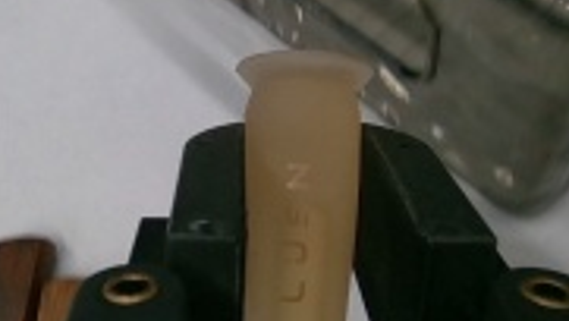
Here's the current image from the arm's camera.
The camera sees the cream-handled spoon @ (300, 272) at a depth of 9 centimeters.
The camera is separated from point (224, 51) by 22 centimeters.
Checking point (42, 190) against point (359, 11), the farther from the camera turns out to be point (42, 190).
Comparing point (454, 284) and point (410, 108), the smaller distance from the camera belongs to point (454, 284).
Measured from the camera, point (375, 4) is 16 centimeters away.
